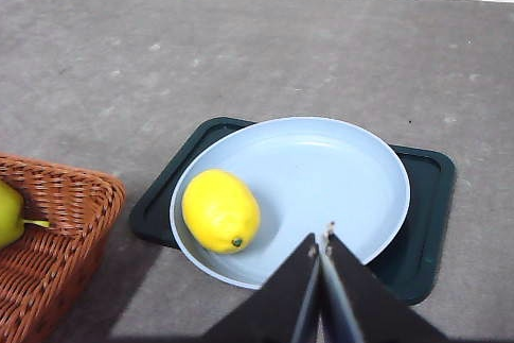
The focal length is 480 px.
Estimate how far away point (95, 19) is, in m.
0.744
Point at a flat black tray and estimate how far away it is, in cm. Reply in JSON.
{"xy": [423, 220], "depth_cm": 40.0}
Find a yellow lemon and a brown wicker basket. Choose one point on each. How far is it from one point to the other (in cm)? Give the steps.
Yellow lemon: at (222, 210), depth ≈ 35.4 cm
Brown wicker basket: at (47, 252), depth ≈ 40.3 cm
Difference in the image plane ≈ 16.1 cm
Depth difference = 40.3 − 35.4 = 4.9 cm
Straight-line distance = √(difference in the image plane² + depth difference²) = √(16.1² + 4.9²) = 16.8 cm
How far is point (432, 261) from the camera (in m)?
0.366
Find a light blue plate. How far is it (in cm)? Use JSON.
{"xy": [323, 172], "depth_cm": 44.1}
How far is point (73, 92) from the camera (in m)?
0.595
